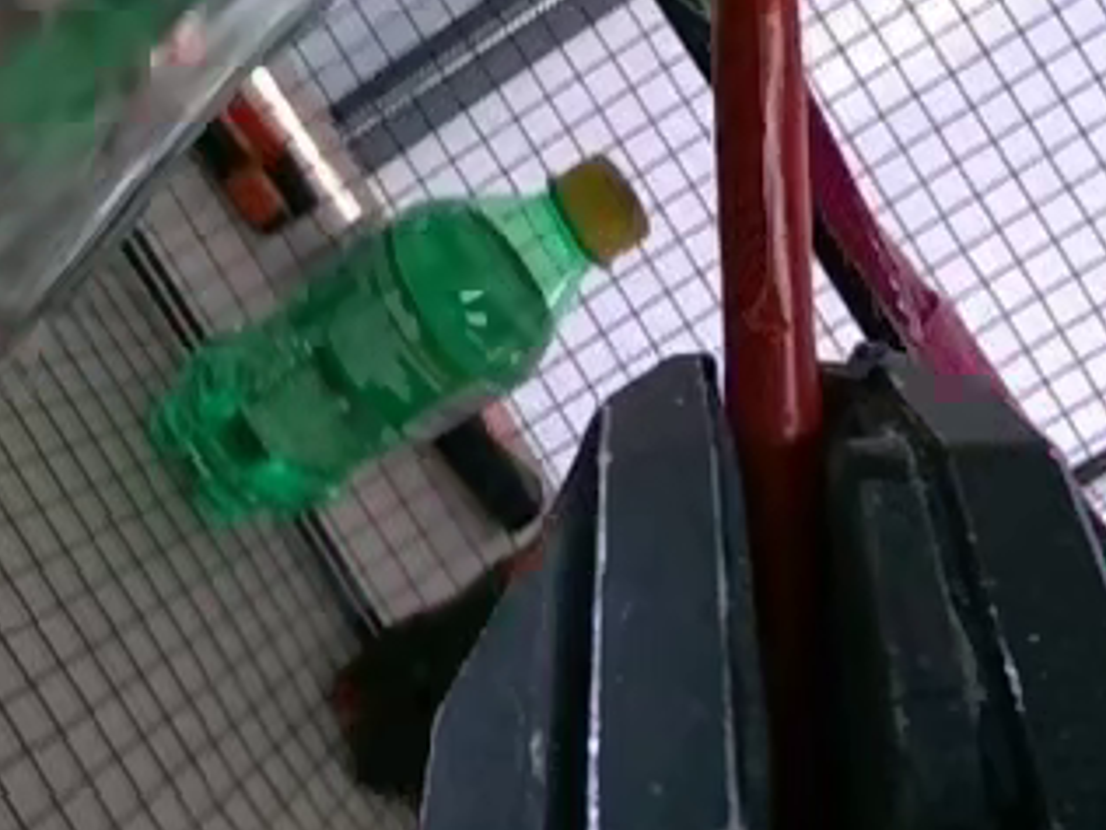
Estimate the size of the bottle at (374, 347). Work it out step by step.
Real span ≈ 15.9 cm
Edges: (175, 464), (635, 196)
Apparent span = √((635 - 175)² + (464 - 196)²) = 532 px
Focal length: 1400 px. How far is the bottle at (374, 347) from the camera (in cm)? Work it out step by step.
Depth = focal length · real span / apparent span = 1400 · 15.9 / 532 = 41.8 cm
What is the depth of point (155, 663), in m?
0.365
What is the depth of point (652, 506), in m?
0.074
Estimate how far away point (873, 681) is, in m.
0.068
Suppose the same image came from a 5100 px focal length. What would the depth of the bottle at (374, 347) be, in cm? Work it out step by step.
Depth = focal length · real span / apparent span = 5100 · 15.9 / 532 = 152.4 cm
